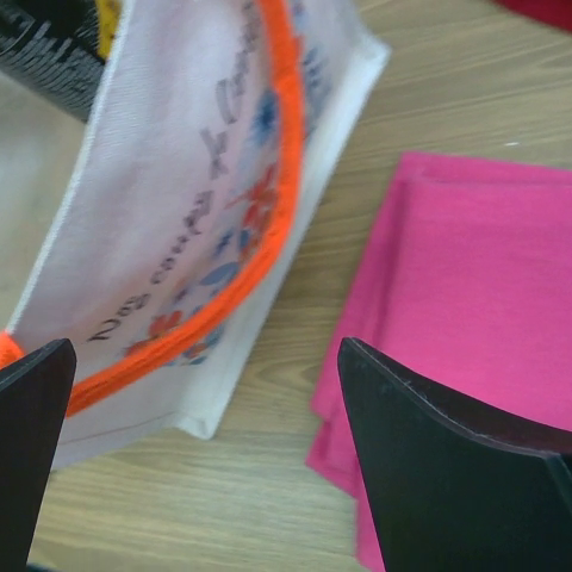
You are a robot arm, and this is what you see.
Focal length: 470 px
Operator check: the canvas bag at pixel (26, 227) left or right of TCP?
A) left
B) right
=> A) left
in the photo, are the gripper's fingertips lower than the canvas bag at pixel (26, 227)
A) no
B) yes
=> B) yes
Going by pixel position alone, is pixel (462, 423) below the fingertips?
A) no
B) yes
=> B) yes
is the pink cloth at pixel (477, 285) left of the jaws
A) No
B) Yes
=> A) No
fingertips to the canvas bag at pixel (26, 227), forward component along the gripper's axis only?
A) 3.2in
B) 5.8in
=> B) 5.8in
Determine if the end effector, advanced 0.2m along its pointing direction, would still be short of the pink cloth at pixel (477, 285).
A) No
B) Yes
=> A) No
